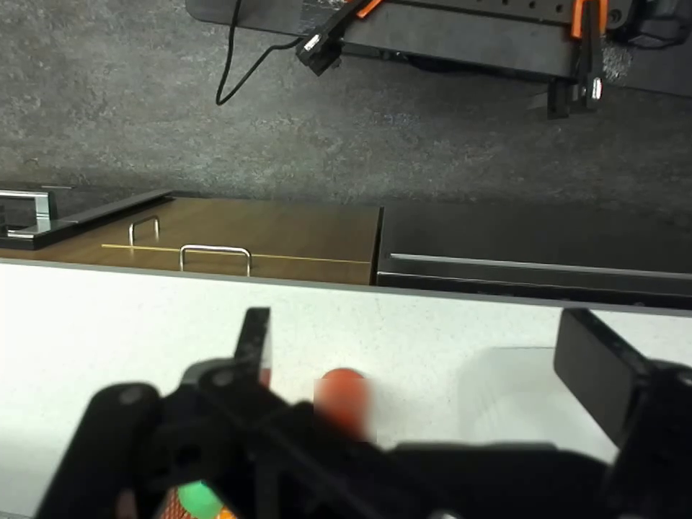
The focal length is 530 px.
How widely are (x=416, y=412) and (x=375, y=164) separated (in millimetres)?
865

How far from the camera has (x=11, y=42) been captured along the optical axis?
1.48 metres

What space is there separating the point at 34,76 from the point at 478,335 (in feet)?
4.88

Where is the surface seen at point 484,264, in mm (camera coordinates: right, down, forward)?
(230, 9, 904)

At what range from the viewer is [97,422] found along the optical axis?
0.321 ft

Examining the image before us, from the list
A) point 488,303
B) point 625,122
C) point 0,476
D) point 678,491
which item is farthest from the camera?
point 625,122

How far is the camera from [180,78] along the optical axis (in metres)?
1.45

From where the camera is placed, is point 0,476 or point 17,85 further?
point 17,85

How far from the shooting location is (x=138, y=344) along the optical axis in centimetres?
73.4

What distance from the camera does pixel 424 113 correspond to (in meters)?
1.41

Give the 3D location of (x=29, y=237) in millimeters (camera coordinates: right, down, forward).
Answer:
(-508, -35, 814)

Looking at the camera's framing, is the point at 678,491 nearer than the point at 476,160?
Yes

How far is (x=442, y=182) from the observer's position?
1451 mm

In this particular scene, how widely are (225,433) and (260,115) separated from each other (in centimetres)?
143.0

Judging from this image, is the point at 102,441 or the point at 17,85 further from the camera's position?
the point at 17,85

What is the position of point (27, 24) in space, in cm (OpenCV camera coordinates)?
(-91.7, -67.8, 146.0)

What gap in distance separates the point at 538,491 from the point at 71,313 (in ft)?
2.54

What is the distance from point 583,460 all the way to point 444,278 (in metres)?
0.74

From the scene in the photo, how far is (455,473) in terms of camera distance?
0.305ft

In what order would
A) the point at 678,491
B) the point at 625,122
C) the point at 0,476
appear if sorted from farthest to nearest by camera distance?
the point at 625,122 > the point at 0,476 > the point at 678,491

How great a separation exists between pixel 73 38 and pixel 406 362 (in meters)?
1.36

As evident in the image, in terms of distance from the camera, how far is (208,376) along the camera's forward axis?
113 mm

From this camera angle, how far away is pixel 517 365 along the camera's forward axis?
0.70 m
